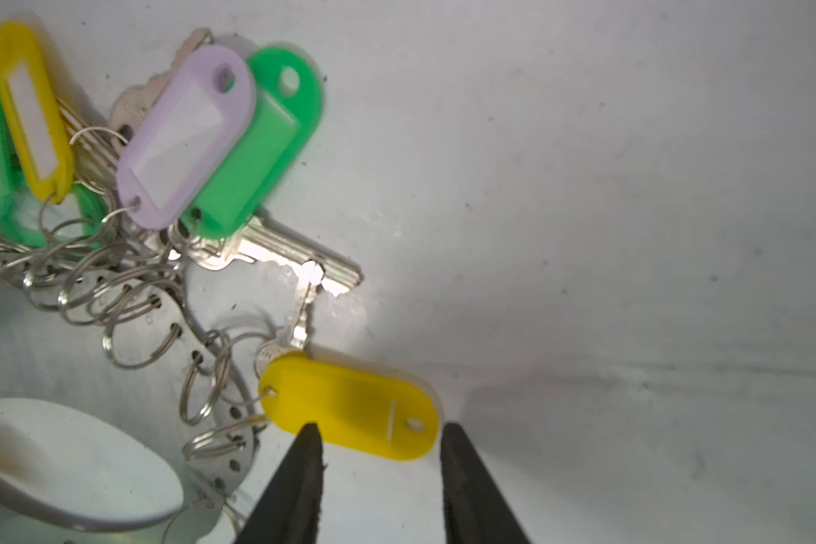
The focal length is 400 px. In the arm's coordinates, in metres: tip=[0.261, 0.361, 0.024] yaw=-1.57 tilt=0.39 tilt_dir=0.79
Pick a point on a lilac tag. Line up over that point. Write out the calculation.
Lilac tag: pixel (185, 134)
Going straight down, the gripper lands at: (383, 425)
Error right in the image ≈ -0.048 m
Error up in the image ≈ 0.069 m
Image right, in the arm's axes = (cos(yaw), sin(yaw)) = (cos(-1.57), sin(-1.57)) = (0.001, -1.000)
Image up, in the arm's axes = (-sin(yaw), cos(yaw)) = (1.000, 0.001)
Move = error right × image right + error up × image up = -0.048 × (0.001, -1.000) + 0.069 × (1.000, 0.001) = (0.069, 0.048) m
Target = tip + move = (0.261, 0.361) + (0.069, 0.048) = (0.330, 0.409) m
Length of the move = √(0.069² + 0.048²) = 0.084 m
Lined up before the move (within 0.02 m)? 0.084 ≥ 0.02, so no
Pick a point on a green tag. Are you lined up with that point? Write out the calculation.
Green tag: pixel (262, 152)
Going straight down, the gripper lands at: (383, 425)
Error right in the image ≈ -0.029 m
Error up in the image ≈ 0.066 m
Image right, in the arm's axes = (cos(yaw), sin(yaw)) = (cos(-1.57), sin(-1.57)) = (0.001, -1.000)
Image up, in the arm's axes = (-sin(yaw), cos(yaw)) = (1.000, 0.001)
Move = error right × image right + error up × image up = -0.029 × (0.001, -1.000) + 0.066 × (1.000, 0.001) = (0.066, 0.029) m
Target = tip + move = (0.261, 0.361) + (0.066, 0.029) = (0.327, 0.390) m
Length of the move = √(0.066² + 0.029²) = 0.072 m
Lined up (within 0.02 m)? 0.072 ≥ 0.02, so no
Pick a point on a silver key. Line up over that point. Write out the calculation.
Silver key: pixel (293, 256)
Going straight down, the gripper lands at: (383, 425)
Error right in the image ≈ -0.024 m
Error up in the image ≈ 0.041 m
Image right, in the arm's axes = (cos(yaw), sin(yaw)) = (cos(-1.57), sin(-1.57)) = (0.001, -1.000)
Image up, in the arm's axes = (-sin(yaw), cos(yaw)) = (1.000, 0.001)
Move = error right × image right + error up × image up = -0.024 × (0.001, -1.000) + 0.041 × (1.000, 0.001) = (0.041, 0.024) m
Target = tip + move = (0.261, 0.361) + (0.041, 0.024) = (0.302, 0.385) m
Length of the move = √(0.041² + 0.024²) = 0.048 m
Lined up before the move (within 0.02 m)? 0.048 ≥ 0.02, so no
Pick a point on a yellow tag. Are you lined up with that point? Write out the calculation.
Yellow tag: pixel (32, 109)
Going straight down, the gripper lands at: (383, 425)
Error right in the image ≈ -0.098 m
Error up in the image ≈ 0.076 m
Image right, in the arm's axes = (cos(yaw), sin(yaw)) = (cos(-1.57), sin(-1.57)) = (0.001, -1.000)
Image up, in the arm's axes = (-sin(yaw), cos(yaw)) = (1.000, 0.001)
Move = error right × image right + error up × image up = -0.098 × (0.001, -1.000) + 0.076 × (1.000, 0.001) = (0.076, 0.098) m
Target = tip + move = (0.261, 0.361) + (0.076, 0.098) = (0.337, 0.459) m
Length of the move = √(0.076² + 0.098²) = 0.124 m
Lined up (within 0.02 m)? 0.124 ≥ 0.02, so no
